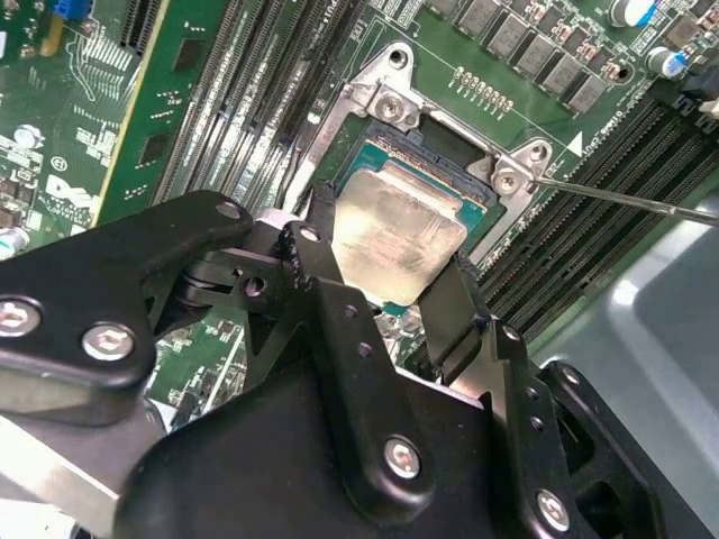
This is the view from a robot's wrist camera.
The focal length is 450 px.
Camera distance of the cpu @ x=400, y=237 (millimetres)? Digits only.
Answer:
143
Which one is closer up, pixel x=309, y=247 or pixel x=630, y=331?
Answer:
pixel x=309, y=247
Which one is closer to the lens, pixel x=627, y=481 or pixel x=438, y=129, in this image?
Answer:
pixel x=627, y=481
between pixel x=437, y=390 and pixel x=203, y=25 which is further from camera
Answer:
pixel x=203, y=25
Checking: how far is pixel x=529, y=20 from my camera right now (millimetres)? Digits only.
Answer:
126
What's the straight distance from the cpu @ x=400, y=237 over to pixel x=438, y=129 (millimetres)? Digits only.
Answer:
36
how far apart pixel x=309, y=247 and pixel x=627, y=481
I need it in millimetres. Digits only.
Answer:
83
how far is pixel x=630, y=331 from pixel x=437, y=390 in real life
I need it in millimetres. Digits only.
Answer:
112
